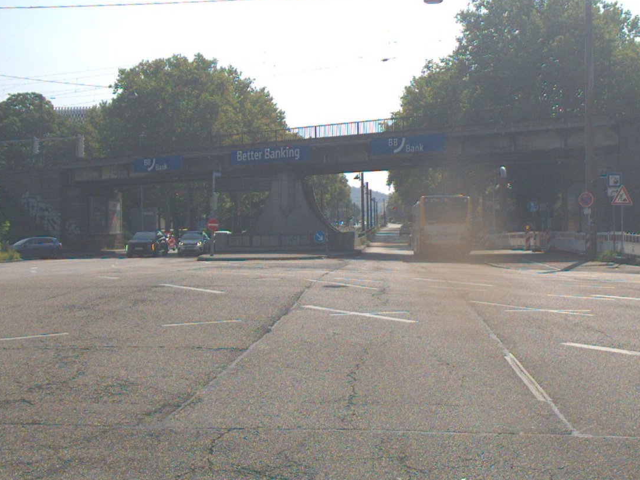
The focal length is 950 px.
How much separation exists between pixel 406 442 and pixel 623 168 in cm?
4108

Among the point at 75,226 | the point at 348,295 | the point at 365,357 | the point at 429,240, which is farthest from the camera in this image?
the point at 75,226

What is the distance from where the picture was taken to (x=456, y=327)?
1363cm

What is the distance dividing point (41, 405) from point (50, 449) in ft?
4.92

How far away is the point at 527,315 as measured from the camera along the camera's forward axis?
15.1 meters

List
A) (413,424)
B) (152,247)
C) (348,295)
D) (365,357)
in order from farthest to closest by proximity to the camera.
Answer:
(152,247) → (348,295) → (365,357) → (413,424)

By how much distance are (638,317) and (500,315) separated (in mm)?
2154

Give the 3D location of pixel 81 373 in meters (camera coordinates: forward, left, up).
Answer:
(9.79, 2.44, -1.30)

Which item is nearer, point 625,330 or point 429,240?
point 625,330

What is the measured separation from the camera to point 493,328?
44.9ft

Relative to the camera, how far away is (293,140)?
195ft

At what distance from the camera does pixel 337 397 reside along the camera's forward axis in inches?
333

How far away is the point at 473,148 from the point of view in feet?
169

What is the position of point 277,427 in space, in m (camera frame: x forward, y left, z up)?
(7.30, 0.32, -1.37)

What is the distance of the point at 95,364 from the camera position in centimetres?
1033

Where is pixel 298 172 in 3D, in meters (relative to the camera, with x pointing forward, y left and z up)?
(64.49, 1.47, 4.41)

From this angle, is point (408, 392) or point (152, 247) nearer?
point (408, 392)

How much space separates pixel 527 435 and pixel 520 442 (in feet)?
1.44

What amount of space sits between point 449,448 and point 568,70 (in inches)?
3002

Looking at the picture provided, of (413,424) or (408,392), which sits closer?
(413,424)

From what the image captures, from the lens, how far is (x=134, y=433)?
7.16 m

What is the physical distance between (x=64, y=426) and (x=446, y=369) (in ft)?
13.9

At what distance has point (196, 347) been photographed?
11.7m
